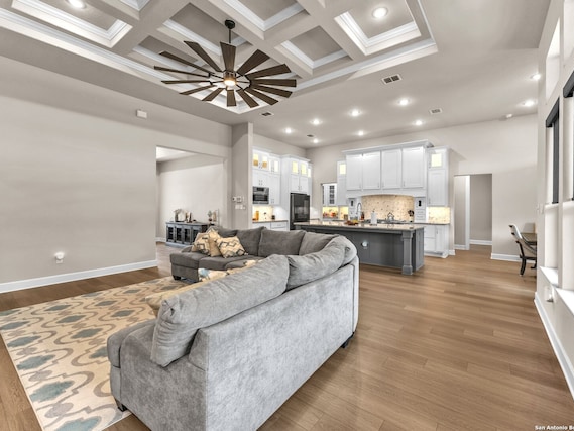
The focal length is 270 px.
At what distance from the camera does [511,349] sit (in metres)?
2.33

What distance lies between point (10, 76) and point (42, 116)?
24.3 inches

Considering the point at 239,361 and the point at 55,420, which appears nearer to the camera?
the point at 239,361

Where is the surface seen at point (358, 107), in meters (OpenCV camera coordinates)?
(1.59, -2.37, 5.85)

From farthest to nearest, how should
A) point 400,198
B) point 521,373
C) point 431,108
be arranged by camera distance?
point 400,198
point 431,108
point 521,373

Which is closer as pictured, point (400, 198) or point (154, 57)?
point (154, 57)

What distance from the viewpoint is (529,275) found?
4.86 m

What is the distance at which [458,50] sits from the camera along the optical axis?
3670mm

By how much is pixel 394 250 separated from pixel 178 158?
7.77 meters

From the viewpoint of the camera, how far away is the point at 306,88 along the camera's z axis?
502cm

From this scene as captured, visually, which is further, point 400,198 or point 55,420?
point 400,198

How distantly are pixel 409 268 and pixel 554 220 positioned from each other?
2.39 m

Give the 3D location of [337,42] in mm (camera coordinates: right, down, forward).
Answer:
(716, -2414, 3742)

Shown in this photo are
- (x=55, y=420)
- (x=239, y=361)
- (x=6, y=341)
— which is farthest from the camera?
(x=6, y=341)

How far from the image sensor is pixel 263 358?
4.77 feet

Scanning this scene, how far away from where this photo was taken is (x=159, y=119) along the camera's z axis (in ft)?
19.5

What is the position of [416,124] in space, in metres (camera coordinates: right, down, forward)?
(3.44, -2.41, 7.00)

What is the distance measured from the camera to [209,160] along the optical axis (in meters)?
8.45

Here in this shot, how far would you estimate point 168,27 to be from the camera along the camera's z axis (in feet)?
12.3

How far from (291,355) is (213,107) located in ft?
18.4

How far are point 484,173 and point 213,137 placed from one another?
6.94 metres

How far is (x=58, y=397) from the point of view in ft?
6.13

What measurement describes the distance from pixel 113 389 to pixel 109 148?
15.7 ft
